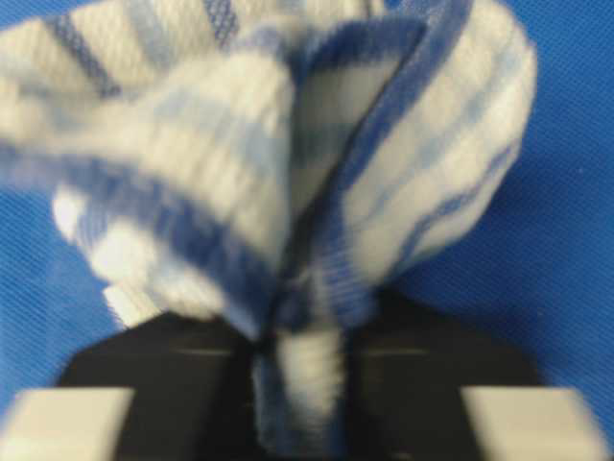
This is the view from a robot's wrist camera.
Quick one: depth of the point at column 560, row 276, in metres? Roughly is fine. 0.15
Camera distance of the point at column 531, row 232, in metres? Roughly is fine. 0.16
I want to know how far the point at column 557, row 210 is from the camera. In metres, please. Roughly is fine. 0.15
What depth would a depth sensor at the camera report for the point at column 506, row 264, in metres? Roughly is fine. 0.16
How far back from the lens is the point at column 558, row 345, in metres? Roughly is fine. 0.16
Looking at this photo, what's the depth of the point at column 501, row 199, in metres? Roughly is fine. 0.16
